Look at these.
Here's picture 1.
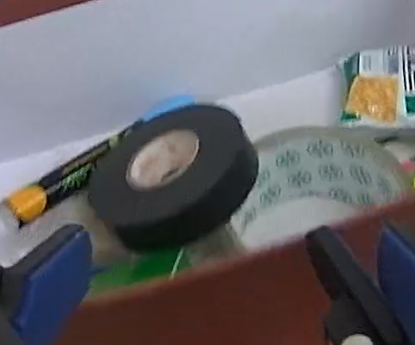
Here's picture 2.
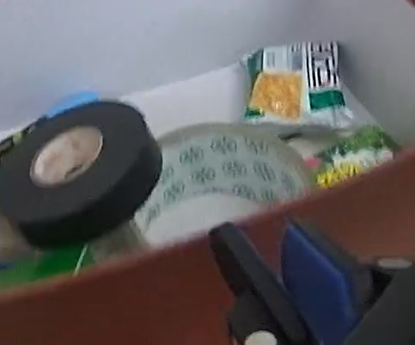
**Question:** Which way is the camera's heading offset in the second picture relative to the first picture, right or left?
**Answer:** Right.

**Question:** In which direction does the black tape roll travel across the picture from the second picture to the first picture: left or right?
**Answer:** Right.

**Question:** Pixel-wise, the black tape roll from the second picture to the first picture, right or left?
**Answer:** Right.

